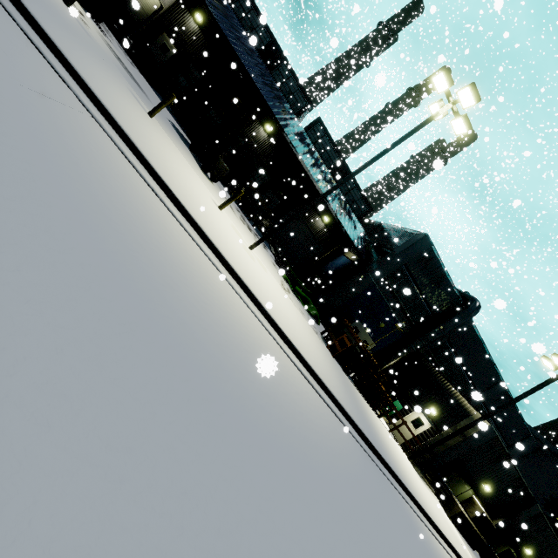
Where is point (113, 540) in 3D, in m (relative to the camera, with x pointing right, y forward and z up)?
(-1.04, 1.75, -1.64)

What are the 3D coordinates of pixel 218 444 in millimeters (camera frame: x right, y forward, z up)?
(-680, 3133, -1855)

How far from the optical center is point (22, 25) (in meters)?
5.35

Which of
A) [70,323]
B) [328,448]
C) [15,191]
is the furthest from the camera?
[328,448]

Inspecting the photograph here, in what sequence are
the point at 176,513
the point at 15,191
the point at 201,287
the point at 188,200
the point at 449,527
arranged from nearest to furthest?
1. the point at 176,513
2. the point at 15,191
3. the point at 201,287
4. the point at 188,200
5. the point at 449,527

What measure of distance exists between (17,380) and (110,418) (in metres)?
0.70

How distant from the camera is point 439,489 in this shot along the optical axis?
17141 millimetres

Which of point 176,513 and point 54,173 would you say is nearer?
point 176,513

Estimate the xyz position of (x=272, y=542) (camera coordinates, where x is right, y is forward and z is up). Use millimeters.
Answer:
(-69, 2924, -2764)

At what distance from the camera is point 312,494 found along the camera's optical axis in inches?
170

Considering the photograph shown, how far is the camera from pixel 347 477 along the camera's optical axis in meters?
6.19

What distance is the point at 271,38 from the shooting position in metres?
24.9

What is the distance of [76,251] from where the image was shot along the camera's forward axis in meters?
3.00

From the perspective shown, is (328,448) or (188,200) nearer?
(328,448)

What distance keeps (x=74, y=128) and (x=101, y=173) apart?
3.22 feet

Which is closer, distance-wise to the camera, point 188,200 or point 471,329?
point 188,200

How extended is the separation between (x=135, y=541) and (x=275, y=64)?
2936cm

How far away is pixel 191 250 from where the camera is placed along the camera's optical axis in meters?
6.20

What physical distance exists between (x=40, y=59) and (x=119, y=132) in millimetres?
1613

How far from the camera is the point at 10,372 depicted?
1807mm

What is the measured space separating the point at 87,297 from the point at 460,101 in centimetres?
1325

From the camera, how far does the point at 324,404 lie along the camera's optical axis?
8297 millimetres

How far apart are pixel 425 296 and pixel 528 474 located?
40773mm
